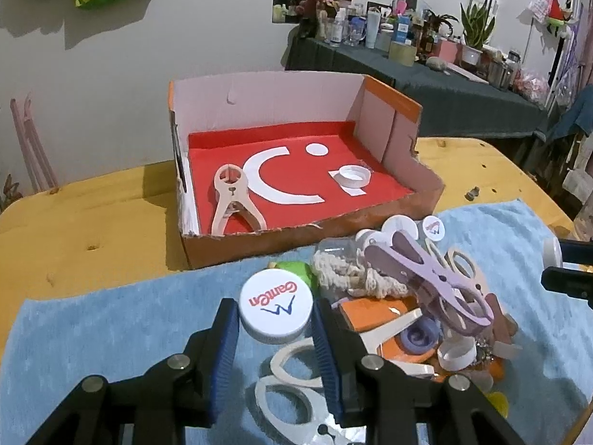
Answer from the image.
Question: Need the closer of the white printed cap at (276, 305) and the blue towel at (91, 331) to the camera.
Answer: That's the white printed cap.

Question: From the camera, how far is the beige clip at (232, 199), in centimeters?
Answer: 28.8 centimeters or so.

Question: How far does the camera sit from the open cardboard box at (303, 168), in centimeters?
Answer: Close to 37.2 centimeters.

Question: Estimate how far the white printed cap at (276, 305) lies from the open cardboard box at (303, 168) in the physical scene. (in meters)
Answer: 0.282 meters

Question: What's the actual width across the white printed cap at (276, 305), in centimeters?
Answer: It measures about 3.0 centimeters.

